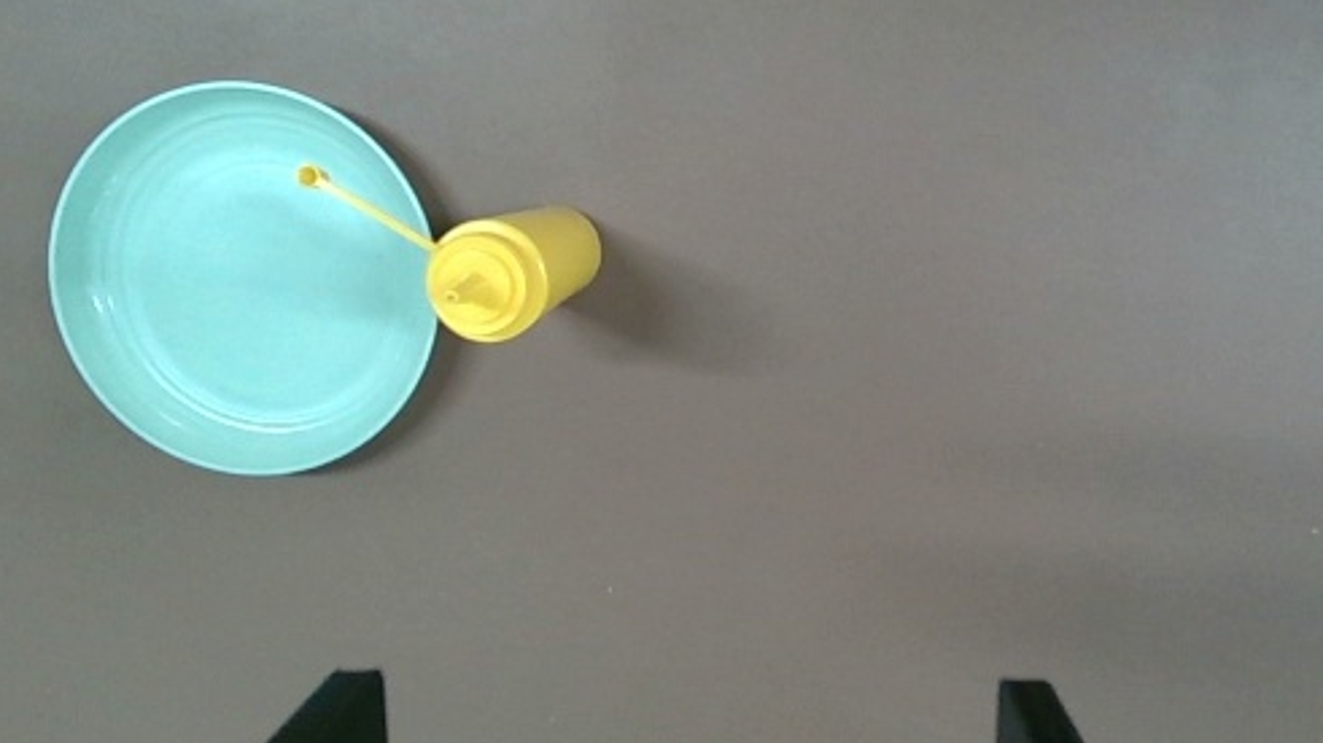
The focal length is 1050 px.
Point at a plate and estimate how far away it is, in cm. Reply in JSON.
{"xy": [243, 316], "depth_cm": 54.1}
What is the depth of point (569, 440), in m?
0.553
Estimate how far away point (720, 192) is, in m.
0.533
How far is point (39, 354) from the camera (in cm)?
55.3
